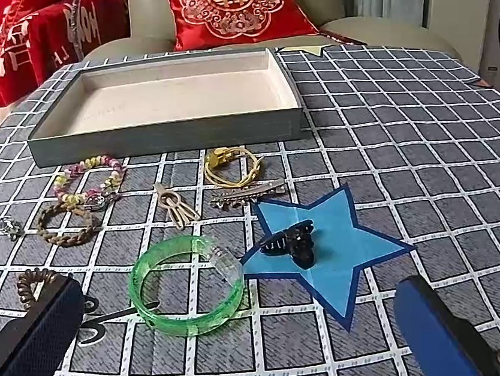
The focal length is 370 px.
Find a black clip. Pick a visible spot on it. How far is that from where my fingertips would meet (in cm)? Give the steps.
Where the fingertips would meet: pixel (240, 276), depth ≈ 12.9 cm
Black clip: pixel (295, 240), depth ≈ 24.5 cm
Ahead = object depth − fingertip depth = 24.5 − 12.9 = 11.6 cm
Right of the fingertips ≈ 3.8 cm
Down from the fingertips ≈ 0.8 cm
Distance = √(ahead² + right² + down²) = √(11.6² + 3.8² + 0.8²) = 12.2 cm
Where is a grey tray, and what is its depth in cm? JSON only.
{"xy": [205, 99], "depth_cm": 46.0}
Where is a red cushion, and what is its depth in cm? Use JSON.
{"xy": [241, 1], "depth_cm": 100.5}
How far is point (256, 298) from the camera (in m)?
0.23
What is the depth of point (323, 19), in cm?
120.8
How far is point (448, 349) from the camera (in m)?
0.07
